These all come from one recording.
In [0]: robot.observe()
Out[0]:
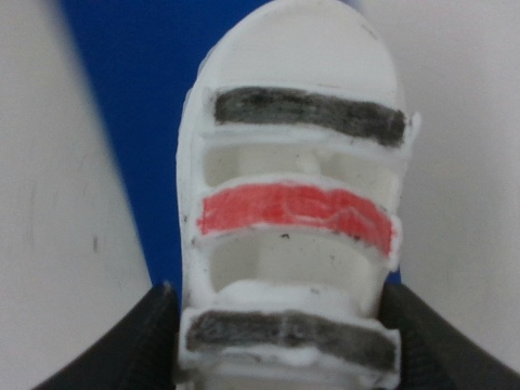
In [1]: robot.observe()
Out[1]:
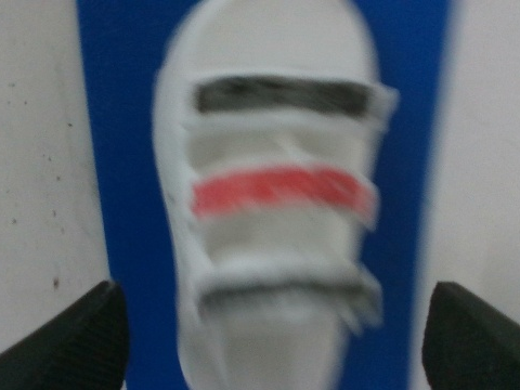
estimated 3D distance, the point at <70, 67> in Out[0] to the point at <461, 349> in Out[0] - 14.4 cm
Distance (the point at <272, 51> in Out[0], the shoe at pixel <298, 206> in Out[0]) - 3.4 cm
